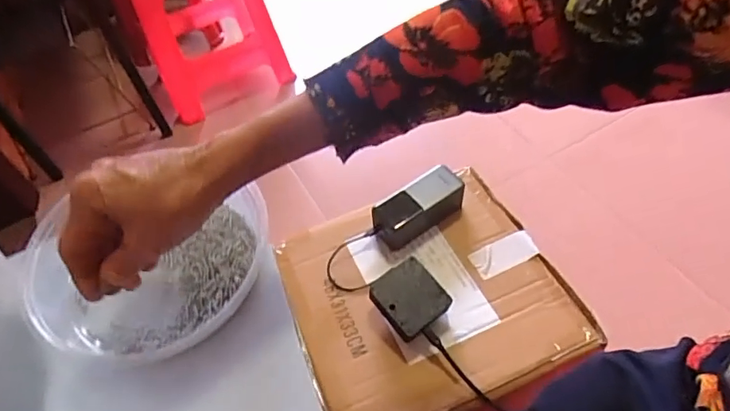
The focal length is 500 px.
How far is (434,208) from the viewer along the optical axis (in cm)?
69.0

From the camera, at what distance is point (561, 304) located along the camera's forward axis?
0.627m

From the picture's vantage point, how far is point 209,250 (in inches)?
16.20

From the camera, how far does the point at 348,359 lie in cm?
60.8

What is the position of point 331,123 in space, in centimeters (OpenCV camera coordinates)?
(-2.1, -5.2, 32.0)

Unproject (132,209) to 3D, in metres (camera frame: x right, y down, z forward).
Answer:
(-0.140, 0.002, 0.298)

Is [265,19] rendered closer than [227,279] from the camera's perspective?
No

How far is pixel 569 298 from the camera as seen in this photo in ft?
2.066

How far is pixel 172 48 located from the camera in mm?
1483

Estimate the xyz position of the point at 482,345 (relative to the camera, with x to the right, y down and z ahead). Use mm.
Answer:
(142, 169, 604)

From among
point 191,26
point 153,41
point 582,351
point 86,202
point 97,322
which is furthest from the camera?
point 191,26

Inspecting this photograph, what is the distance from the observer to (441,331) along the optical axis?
0.614 meters

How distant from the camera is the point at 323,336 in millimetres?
629

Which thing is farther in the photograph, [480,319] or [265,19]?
[265,19]

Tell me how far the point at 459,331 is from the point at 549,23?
16.27 inches

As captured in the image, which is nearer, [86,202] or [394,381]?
[86,202]

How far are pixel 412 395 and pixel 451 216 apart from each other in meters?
0.259

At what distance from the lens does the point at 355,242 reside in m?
0.696

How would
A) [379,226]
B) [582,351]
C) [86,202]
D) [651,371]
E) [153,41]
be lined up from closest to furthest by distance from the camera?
[86,202] → [651,371] → [582,351] → [379,226] → [153,41]

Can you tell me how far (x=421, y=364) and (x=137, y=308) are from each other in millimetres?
339

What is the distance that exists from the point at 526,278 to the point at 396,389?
0.732ft

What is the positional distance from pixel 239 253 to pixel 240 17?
1.582m

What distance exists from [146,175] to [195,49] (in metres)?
1.759
